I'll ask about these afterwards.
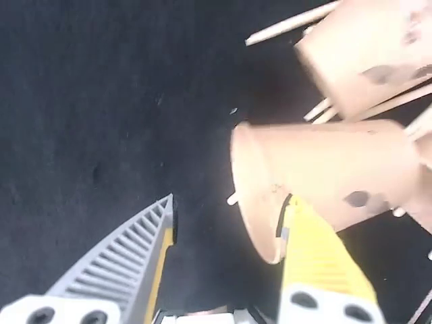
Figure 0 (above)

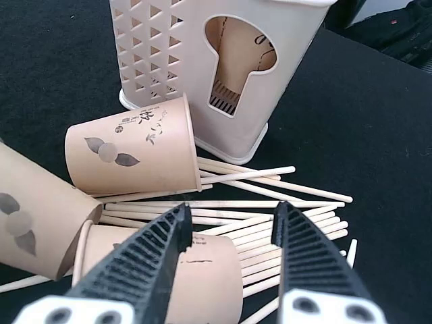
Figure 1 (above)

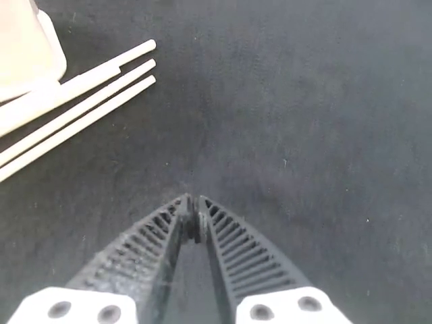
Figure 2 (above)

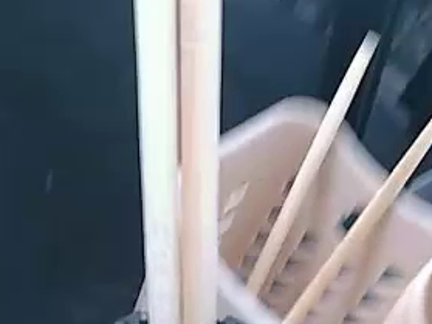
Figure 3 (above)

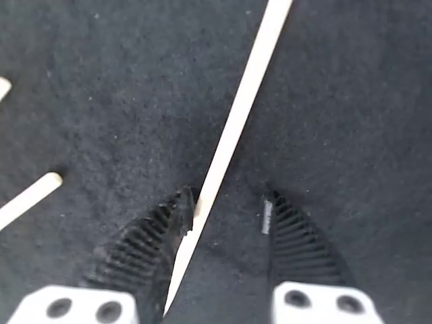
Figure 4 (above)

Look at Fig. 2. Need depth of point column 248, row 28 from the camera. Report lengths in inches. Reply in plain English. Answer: 8.7 inches or so.
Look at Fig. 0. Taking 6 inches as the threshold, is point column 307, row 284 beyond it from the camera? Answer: No
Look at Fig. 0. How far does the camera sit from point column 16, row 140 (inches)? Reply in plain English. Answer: The depth is 8.1 inches.
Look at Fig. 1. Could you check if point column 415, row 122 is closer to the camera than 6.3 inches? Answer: No
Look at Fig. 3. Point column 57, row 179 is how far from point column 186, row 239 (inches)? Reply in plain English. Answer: That's roughly 10.1 inches.
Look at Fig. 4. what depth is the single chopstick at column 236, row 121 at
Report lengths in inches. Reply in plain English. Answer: Close to 4.4 inches.
